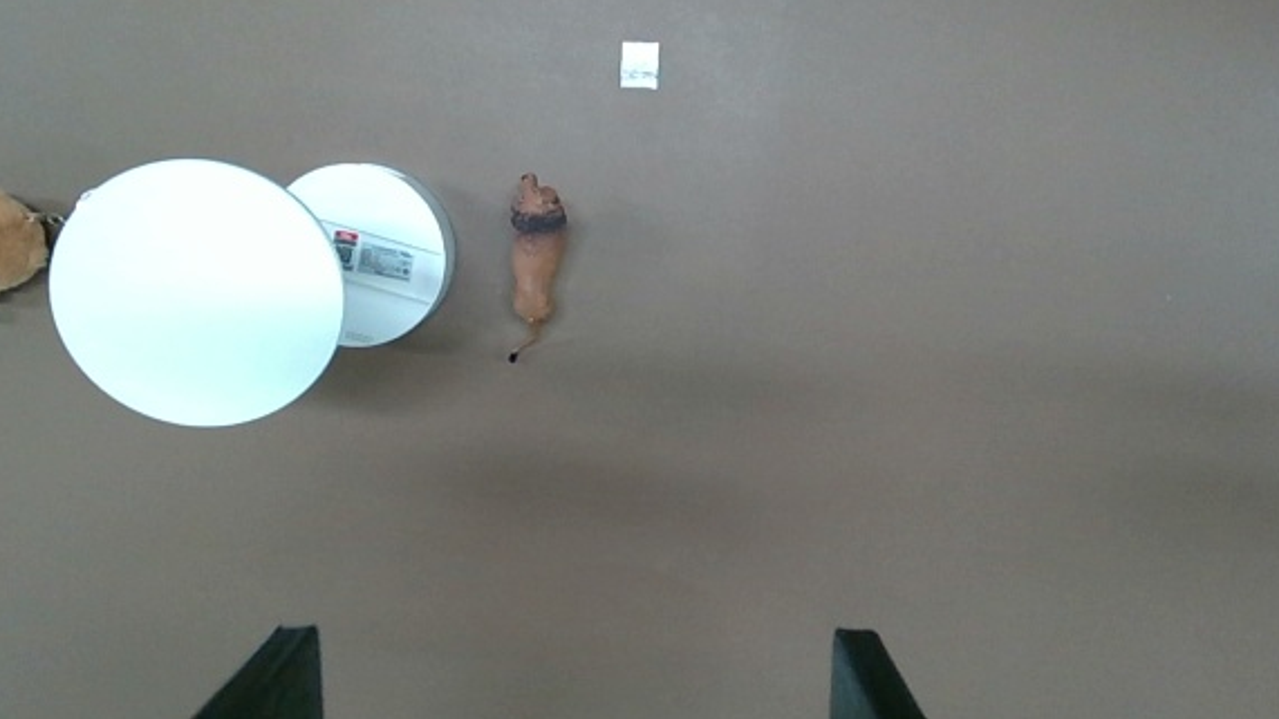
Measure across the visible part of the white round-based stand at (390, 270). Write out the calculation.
Physical span ≈ 11.0 cm
Edge pixels: (355, 164), (410, 330)
Span in the image = √((410 - 355)² + (330 - 164)²) = 175 px
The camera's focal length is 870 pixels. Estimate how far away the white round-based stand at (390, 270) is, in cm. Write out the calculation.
Depth = focal length × physical span / span in the image = 870 × 11.0 / 175 = 54.7 cm
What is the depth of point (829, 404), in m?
0.61
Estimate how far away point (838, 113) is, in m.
0.58
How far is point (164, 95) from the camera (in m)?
0.56
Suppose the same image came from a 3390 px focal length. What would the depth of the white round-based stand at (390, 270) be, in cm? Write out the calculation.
Depth = focal length × physical span / span in the image = 3390 × 11.0 / 175 = 213.1 cm
